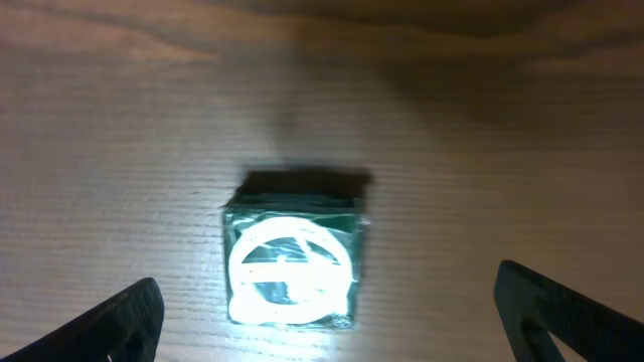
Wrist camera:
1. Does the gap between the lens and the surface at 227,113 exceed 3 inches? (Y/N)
Y.
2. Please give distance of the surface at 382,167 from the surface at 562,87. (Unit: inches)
3.6
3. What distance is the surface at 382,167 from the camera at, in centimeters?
16.2
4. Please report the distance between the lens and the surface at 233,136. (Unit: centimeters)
16.0
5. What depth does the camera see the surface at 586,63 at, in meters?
0.148
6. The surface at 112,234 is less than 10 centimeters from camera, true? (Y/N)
N.
